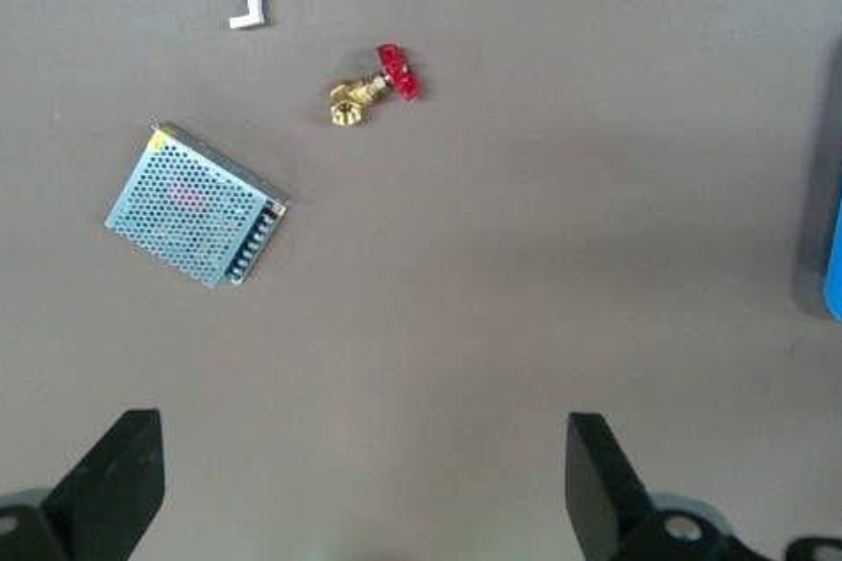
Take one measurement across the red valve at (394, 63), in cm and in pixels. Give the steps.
Real size ≈ 4.9 cm
Opposite edges: (383, 44), (413, 96)
Size in the image = √((413 − 383)² + (96 − 44)²) = 60 px
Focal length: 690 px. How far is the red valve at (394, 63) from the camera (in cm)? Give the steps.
Depth = focal length × real size / size in the image = 690 × 4.9 / 60 = 56.4 cm
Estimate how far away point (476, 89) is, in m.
0.596
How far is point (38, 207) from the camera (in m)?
0.627
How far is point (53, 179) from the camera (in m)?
0.622
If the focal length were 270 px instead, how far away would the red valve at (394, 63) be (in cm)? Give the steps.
Depth = focal length × real size / size in the image = 270 × 4.9 / 60 = 22.1 cm
